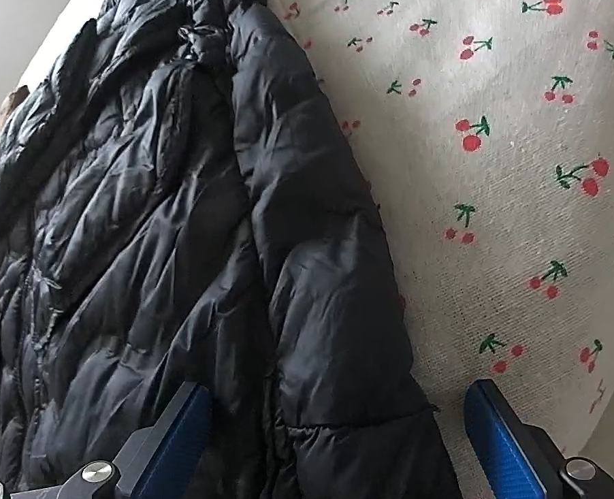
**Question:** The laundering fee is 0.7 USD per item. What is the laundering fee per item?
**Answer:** 0.7 USD

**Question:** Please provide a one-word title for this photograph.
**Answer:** Textiles

**Question:** Looking at this photo, would you say the jacket at column 148, row 241 is nearer to the camera than the sheet at column 529, row 104? (yes/no)
**Answer:** No.

**Question:** I'm trying to figure out how much farther back the surface at column 102, row 111 is than the surface at column 337, row 131. Any idea? Round it. Use a full sentence.
**Answer:** With the surface at column 337, row 131 set to zero depth, the surface at column 102, row 111 sits at 15cm.

**Question:** What's the range from the camera to the surface at column 379, row 150? Round it. Use a full sentence.
**Answer:** Measured from the camera, the surface at column 379, row 150 is 14cm away.

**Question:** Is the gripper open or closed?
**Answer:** Open

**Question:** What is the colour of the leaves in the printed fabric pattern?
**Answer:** Green

